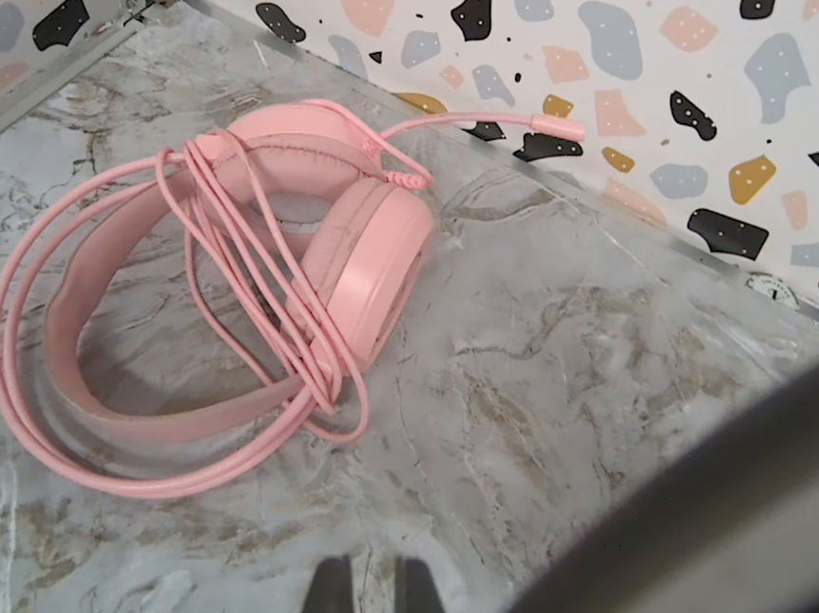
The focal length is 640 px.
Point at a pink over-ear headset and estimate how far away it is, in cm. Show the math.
Position in the image: (322, 298)
Edge pixels: (239, 119), (349, 440)
Span in the image = √((349 − 239)² + (440 − 119)²) = 339 px
Physical span ≈ 17.2 cm
Depth = focal length × physical span ÷ span in the image = 640 × 17.2 ÷ 339 = 32.5 cm
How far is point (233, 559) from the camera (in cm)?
30.1
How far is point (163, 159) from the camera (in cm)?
34.1
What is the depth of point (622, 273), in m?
0.453
